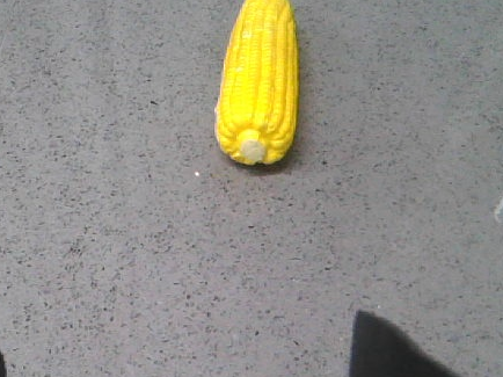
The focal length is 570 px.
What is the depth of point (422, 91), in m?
0.41
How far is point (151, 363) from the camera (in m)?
0.29
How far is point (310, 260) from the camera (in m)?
0.33
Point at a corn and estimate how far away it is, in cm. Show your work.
Location: (257, 103)
Opposite edges: (223, 72), (297, 75)
Size in the image = sqrt((297 - 223)^2 + (75 - 72)^2) = 74 px
Actual size ≈ 4.8 cm
Distance = focal length * actual size / size in the image = 570 * 4.8 / 74 = 37.0 cm
